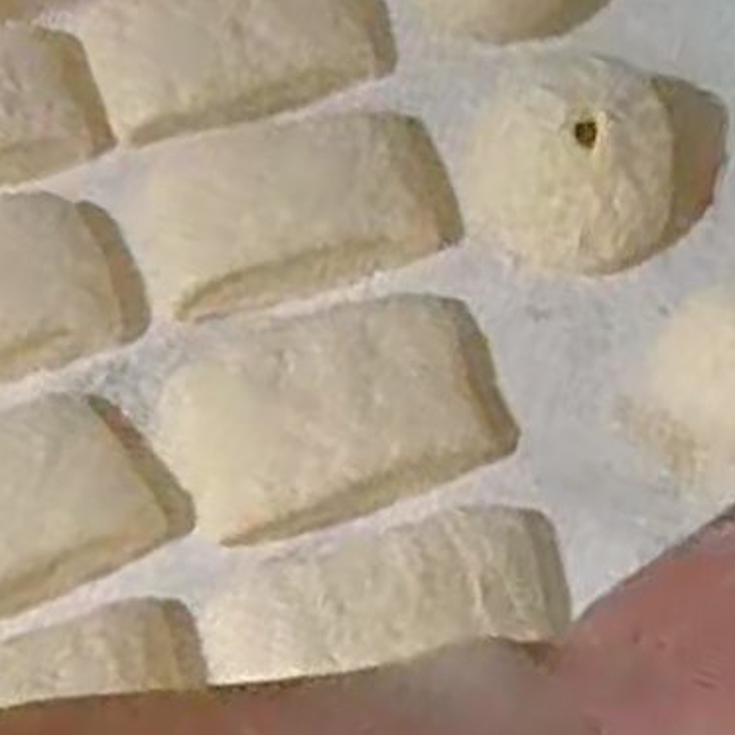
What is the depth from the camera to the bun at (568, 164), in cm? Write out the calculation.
Edges: (575, 54), (575, 276)
Actual span across the line of sight ≈ 7.5 cm
Apparent span = 276 - 54 = 222 px
Focal length ≈ 1580 px
Depth = focal length · actual span / apparent span = 1580 · 7.5 / 222 = 53.4 cm
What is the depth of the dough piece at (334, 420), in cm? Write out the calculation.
Edges: (168, 467), (492, 360)
Actual span across the line of sight ≈ 10.9 cm
Apparent span = √((492 - 168)² + (467 - 360)²) = 341 px
Depth = focal length · actual span / apparent span = 1580 · 10.9 / 341 = 50.5 cm
